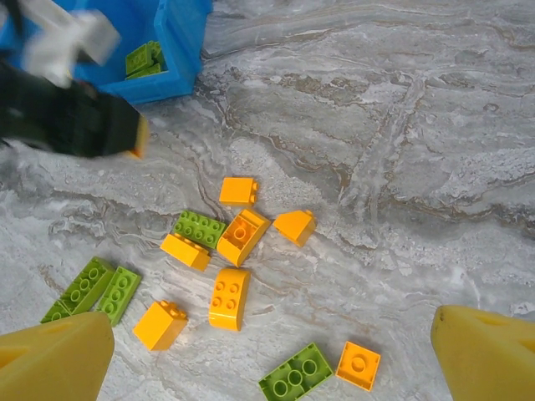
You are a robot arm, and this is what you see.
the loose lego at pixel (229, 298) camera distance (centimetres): 33.6
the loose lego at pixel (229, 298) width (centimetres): 3.5
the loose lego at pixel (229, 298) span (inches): 2.4
